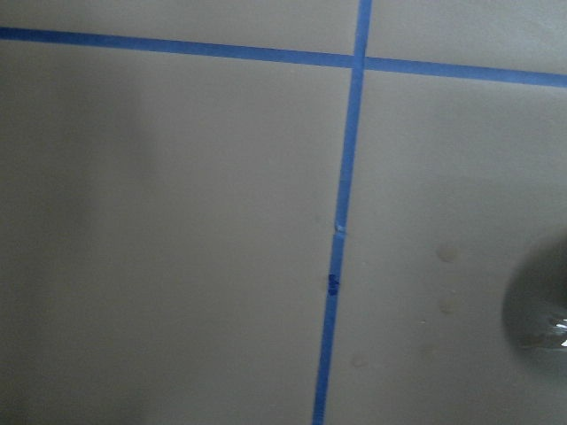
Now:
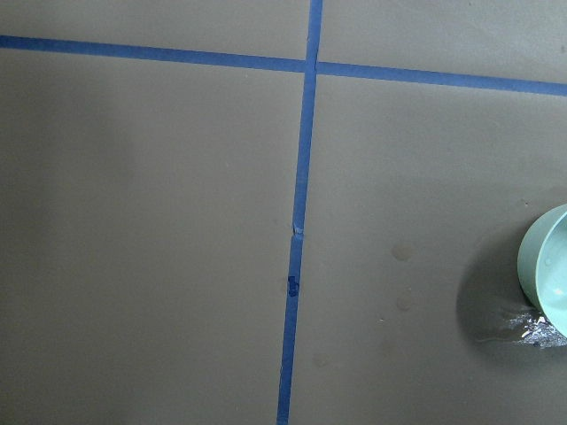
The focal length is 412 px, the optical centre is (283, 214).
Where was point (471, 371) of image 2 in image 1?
[515, 377]
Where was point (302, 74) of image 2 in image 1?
[349, 70]
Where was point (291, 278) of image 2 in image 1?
[331, 276]
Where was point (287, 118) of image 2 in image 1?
[332, 114]
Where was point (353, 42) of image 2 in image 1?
[403, 36]
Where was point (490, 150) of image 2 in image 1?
[543, 151]
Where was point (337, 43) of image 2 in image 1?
[386, 38]
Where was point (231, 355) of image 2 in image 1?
[270, 351]
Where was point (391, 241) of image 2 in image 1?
[435, 242]
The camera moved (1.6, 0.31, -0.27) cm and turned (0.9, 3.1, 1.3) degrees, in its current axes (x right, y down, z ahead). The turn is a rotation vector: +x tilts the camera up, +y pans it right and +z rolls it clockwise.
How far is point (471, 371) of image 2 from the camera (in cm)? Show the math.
In image 1: (515, 377)
Lens distortion: small
Corrected for the turn = (515, 377) rotated by (-0.9, -3.1, -1.3) degrees = (491, 375)
Shift in x = 491 - 471 = 20 px
Pixels from centre = 491 - 283 = 208 px
Depth = (focal length × move right - pixels from centre × move ahead) / shift = (412 × 1.6 - 208 × (-0.27)) / 20 = (659.2 - (-56.16)) / 20 = 715.36 / 20 = 35.8 cm
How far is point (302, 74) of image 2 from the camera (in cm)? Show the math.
In image 1: (349, 70)
Lens distortion: small
Corrected for the turn = (349, 70) rotated by (-0.9, -3.1, -1.3) degrees = (323, 77)
Shift in x = 323 - 302 = 21 px
Pixels from centre = 323 - 283 = 40 px
Depth = (focal length × move right - pixels from centre × move ahead) / shift = (412 × 1.6 - 40 × (-0.27)) / 21 = (659.2 - (-10.8)) / 21 = 670 / 21 = 31.9 cm
